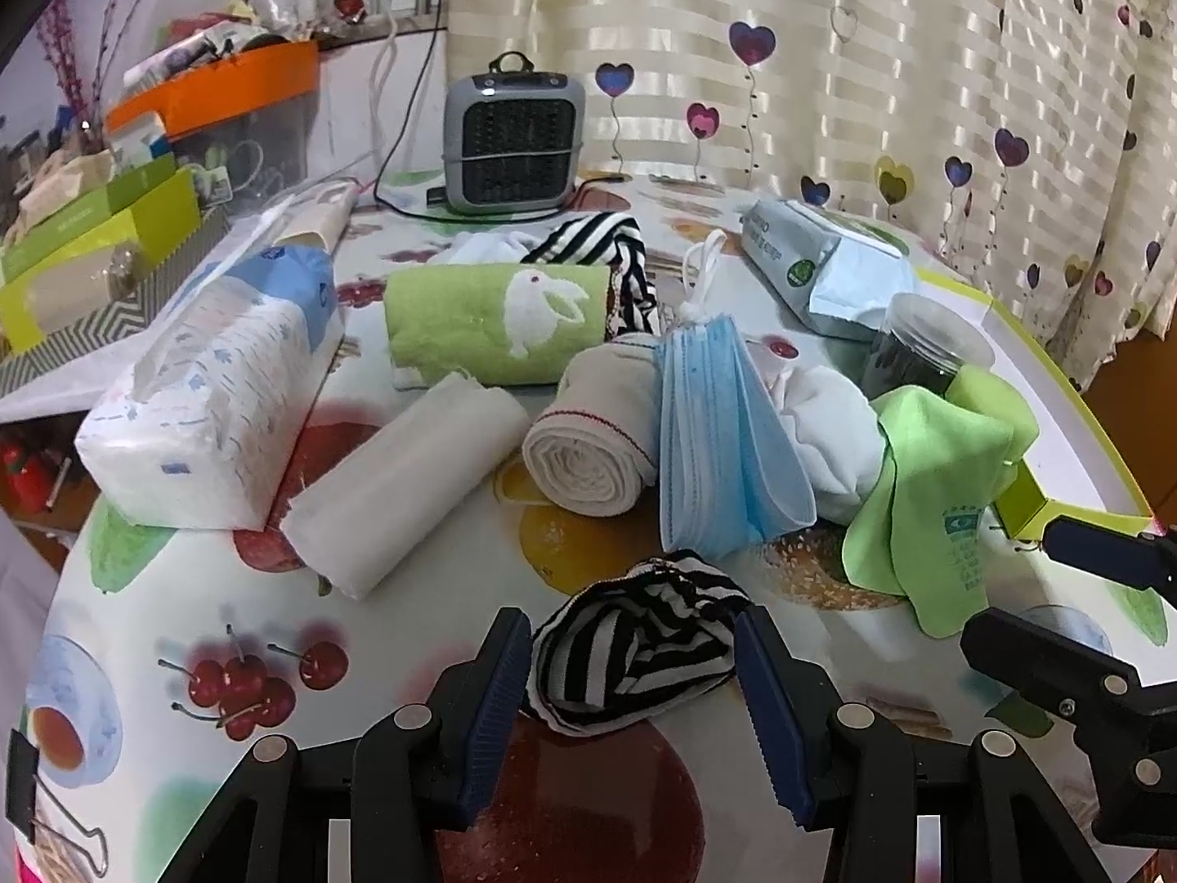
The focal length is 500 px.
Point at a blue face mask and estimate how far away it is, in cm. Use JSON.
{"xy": [733, 484], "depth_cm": 16.0}
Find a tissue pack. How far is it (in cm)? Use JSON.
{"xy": [224, 359], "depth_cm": 13.6}
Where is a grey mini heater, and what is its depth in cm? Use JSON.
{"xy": [510, 123], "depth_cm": 31.9}
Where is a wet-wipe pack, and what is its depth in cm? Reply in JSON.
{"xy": [837, 274], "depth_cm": 27.4}
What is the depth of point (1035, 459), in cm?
26.3
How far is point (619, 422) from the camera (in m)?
0.16
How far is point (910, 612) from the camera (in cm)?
18.0
